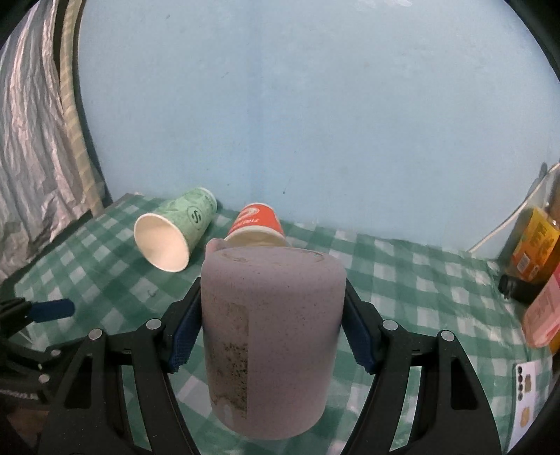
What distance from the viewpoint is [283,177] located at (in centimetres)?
33.9

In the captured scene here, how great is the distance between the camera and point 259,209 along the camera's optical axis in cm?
27.5

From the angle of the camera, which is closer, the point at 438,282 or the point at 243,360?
the point at 243,360

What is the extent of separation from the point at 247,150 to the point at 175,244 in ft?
0.60

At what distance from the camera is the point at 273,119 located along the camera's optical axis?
291mm

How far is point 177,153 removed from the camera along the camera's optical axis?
37.3cm

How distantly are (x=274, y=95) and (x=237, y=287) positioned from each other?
286 mm

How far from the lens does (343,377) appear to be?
0.521ft

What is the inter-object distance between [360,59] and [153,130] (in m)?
0.39

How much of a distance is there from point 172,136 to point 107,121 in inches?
9.67

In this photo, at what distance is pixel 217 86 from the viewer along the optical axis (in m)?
0.28

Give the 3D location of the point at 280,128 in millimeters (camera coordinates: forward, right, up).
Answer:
(295, 13, 146)

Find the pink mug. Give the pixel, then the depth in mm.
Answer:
(270, 336), 69 mm

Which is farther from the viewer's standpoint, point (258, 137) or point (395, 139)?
point (258, 137)

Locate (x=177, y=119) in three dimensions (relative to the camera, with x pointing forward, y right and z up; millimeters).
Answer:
(332, -170, 195)

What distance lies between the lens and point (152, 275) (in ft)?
0.85

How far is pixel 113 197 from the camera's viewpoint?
53.0 cm

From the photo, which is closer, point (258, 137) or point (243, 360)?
point (243, 360)

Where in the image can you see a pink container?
(544,315)
